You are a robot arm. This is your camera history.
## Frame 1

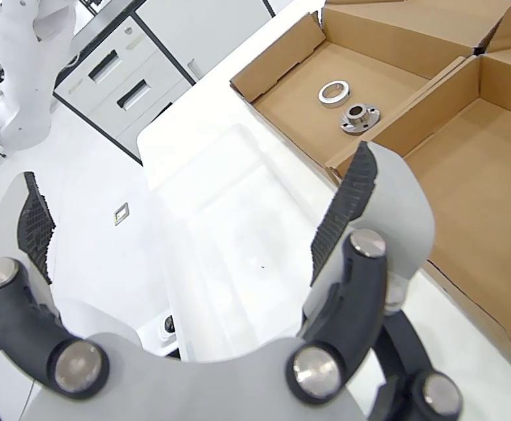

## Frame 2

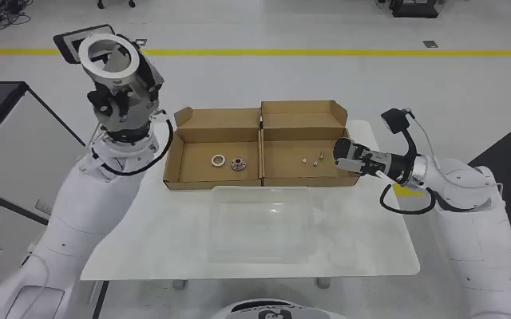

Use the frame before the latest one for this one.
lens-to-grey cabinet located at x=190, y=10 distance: 0.87 meters.
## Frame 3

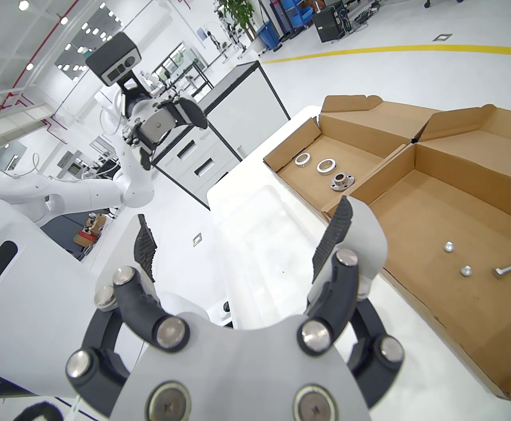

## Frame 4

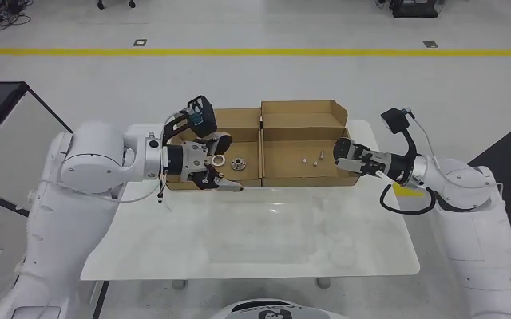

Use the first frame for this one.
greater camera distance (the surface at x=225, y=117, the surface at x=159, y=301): The surface at x=159, y=301.
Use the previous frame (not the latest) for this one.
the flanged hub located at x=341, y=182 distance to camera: 0.45 meters.
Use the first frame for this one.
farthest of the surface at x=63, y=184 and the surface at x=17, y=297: The surface at x=63, y=184.
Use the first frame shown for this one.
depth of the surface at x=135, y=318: 1.41 meters.
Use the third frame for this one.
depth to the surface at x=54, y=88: 4.49 meters.
